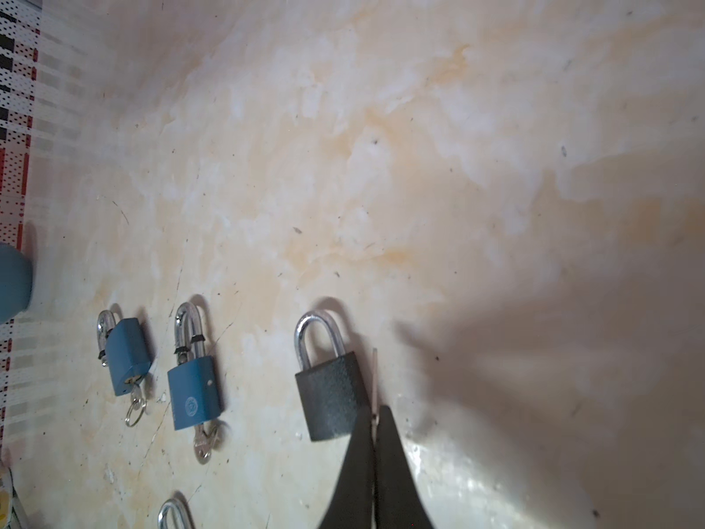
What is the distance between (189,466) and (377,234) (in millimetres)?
197

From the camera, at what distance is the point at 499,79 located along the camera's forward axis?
0.101 meters

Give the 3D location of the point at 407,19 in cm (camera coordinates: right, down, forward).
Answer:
(2.4, -9.8, 12.3)

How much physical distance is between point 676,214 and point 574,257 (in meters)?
0.025

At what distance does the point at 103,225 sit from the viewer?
1.021 ft

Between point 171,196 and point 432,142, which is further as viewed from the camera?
point 171,196

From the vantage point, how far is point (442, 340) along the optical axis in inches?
4.34

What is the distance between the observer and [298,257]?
0.154m

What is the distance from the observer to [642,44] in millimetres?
79

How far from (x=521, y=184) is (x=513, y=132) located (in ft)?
0.058

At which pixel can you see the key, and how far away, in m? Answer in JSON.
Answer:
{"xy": [374, 381], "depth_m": 0.123}

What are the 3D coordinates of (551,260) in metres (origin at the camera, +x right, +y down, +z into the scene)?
(0.064, -0.001, 0.091)

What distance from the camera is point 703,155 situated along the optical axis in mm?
72

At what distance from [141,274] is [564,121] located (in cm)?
30.0

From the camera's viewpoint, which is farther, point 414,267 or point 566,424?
point 414,267

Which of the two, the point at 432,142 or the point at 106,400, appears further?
the point at 106,400

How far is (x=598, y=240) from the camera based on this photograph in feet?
0.276

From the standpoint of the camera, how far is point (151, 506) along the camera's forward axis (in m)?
0.232
